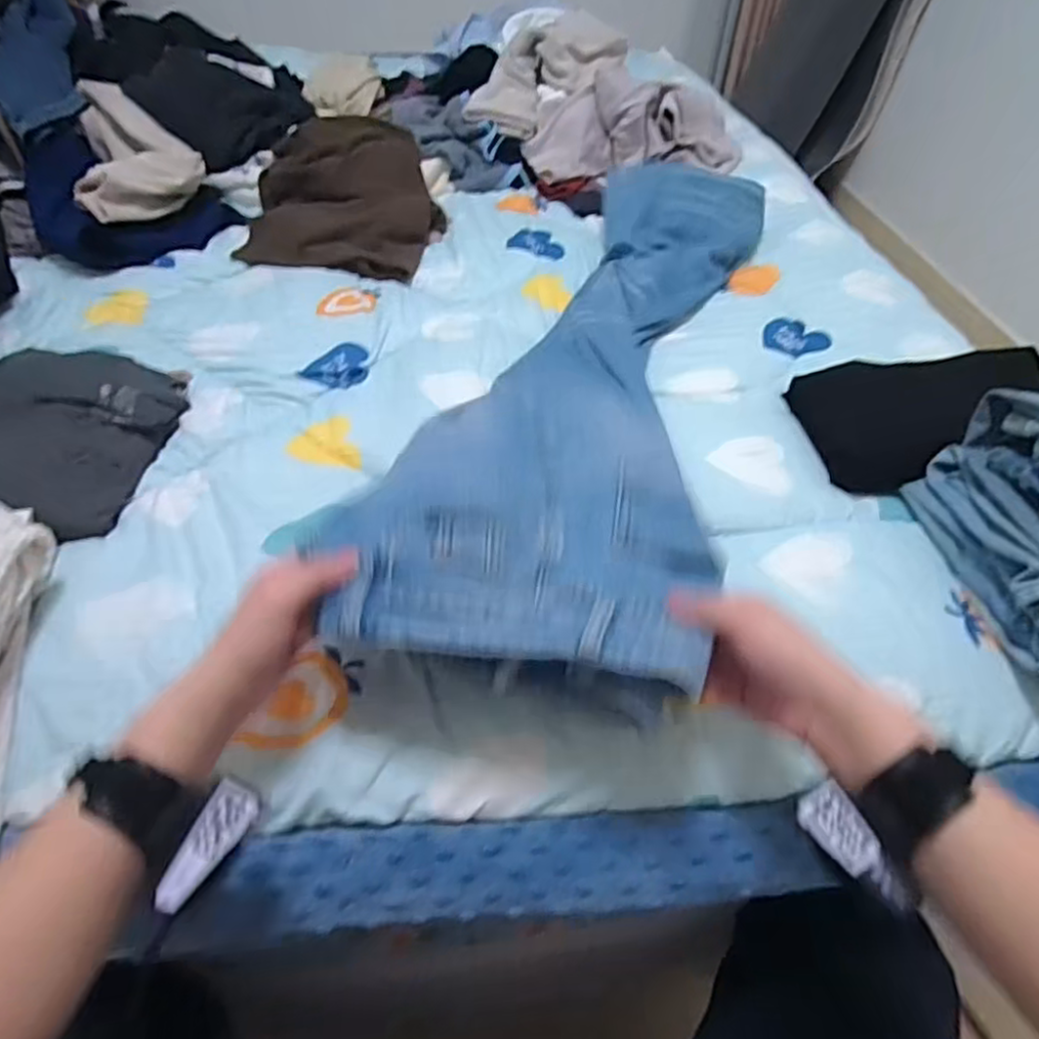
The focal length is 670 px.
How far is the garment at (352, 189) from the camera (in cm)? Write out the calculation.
Endpoints: (249, 228), (445, 228)
Real size ~ 29.1 cm
Apparent size = 445 - 249 = 196 px
Depth = focal length * real size / apparent size = 670 * 29.1 / 196 = 99.5 cm
